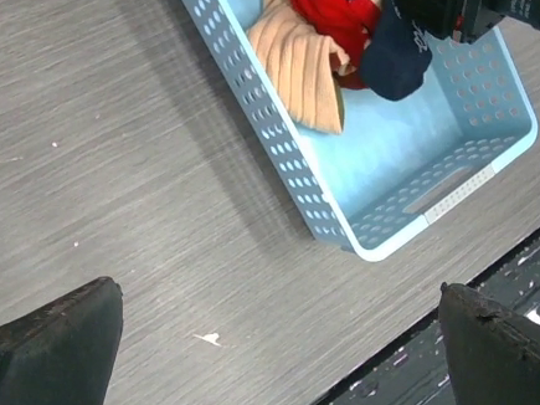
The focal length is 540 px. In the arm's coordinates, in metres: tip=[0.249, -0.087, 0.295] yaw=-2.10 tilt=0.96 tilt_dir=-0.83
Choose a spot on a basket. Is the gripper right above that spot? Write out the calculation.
Basket: pixel (378, 179)
Where the gripper would land: (142, 257)
Error right in the image ~ 0.208 m
Error up in the image ~ 0.067 m
Image right, in the arm's axes = (cos(yaw), sin(yaw)) = (cos(-2.10), sin(-2.10)) = (-0.505, -0.863)
Image up, in the arm's axes = (-sin(yaw), cos(yaw)) = (0.863, -0.505)
Move = error right * image right + error up * image up = 0.208 * (-0.505, -0.863) + 0.067 * (0.863, -0.505) = (-0.047, -0.213) m
Goal = tip + move = (0.249, -0.087) + (-0.047, -0.213) = (0.202, -0.300) m
Length of the move = sqrt((-0.047)**2 + (-0.213)**2) = 0.218 m
Lined up (within 0.02 m)? 0.218 >= 0.02, so no
